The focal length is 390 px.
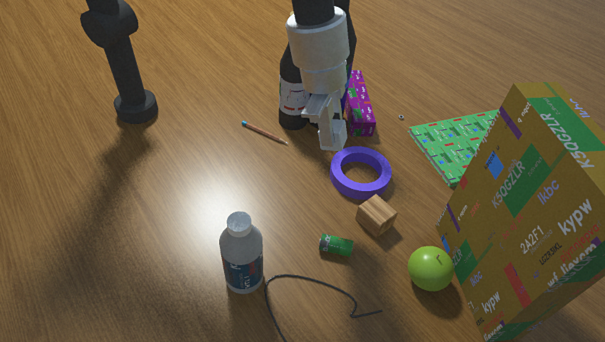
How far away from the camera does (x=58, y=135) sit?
2.469 ft

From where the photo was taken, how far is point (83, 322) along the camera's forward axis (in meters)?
0.52

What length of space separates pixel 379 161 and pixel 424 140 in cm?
12.8

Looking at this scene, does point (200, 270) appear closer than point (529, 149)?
No

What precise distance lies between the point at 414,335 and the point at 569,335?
8.72 inches

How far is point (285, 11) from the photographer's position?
1.15 metres

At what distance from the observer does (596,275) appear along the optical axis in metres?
0.41

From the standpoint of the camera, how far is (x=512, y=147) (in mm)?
459

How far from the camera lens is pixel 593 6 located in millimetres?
1304

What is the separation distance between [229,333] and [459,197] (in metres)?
0.38

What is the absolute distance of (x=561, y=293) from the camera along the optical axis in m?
0.43

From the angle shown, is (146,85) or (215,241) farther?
(146,85)

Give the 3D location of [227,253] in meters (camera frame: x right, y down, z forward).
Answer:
(-0.094, 0.103, 0.493)

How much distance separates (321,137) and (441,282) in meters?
0.26

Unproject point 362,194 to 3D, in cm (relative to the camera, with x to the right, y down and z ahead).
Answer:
(10.5, 4.2, 68.4)

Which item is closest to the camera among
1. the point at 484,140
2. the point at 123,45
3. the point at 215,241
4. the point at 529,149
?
the point at 529,149

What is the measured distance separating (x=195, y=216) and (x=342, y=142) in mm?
275

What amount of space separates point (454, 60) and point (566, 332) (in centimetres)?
69.5

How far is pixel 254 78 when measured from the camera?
0.92 metres

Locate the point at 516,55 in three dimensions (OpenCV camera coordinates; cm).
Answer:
(57.8, -31.2, 106.2)

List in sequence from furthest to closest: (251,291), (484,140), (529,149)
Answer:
(251,291), (484,140), (529,149)

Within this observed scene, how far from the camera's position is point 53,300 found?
541mm

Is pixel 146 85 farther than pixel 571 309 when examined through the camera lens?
Yes
